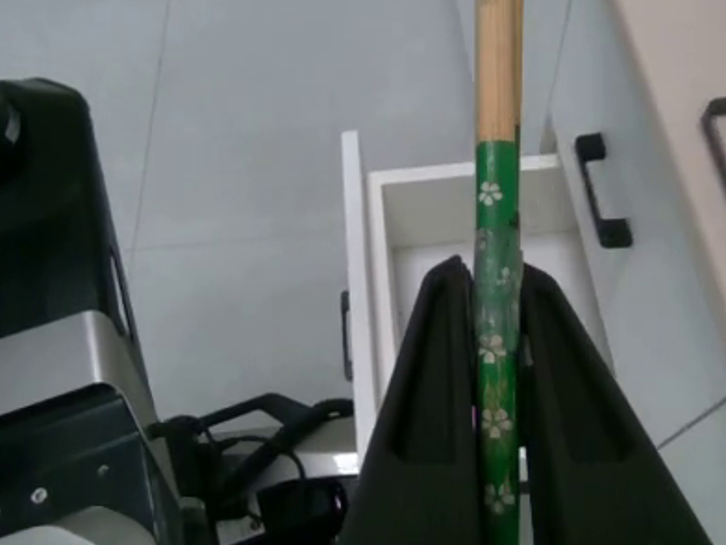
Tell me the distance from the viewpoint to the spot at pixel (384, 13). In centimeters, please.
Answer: 147.6 cm
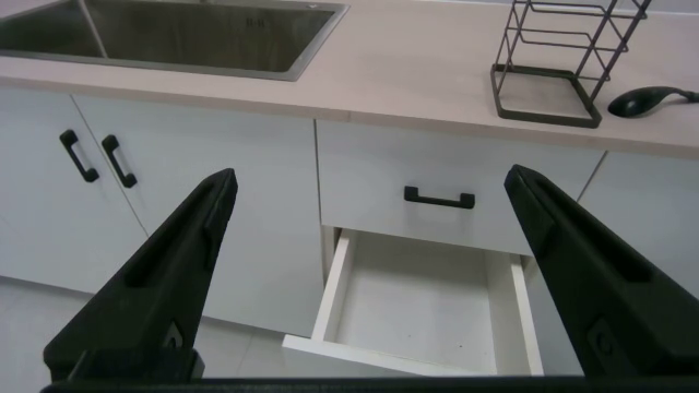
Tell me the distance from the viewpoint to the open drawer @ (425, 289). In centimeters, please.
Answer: 74.3 cm
